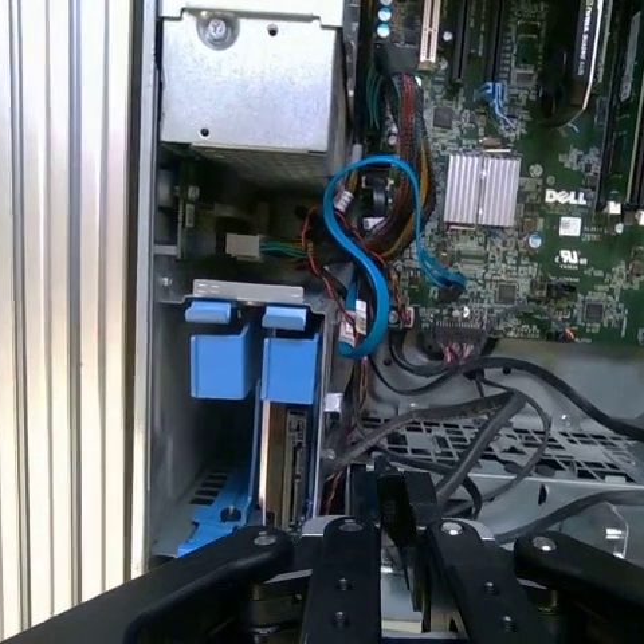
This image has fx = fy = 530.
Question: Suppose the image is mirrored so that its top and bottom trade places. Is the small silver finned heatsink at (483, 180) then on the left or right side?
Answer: right

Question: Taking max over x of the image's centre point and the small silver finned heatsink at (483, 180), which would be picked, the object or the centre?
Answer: the object

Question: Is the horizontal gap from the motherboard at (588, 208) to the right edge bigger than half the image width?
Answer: no

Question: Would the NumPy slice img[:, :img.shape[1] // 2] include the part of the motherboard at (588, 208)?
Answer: no

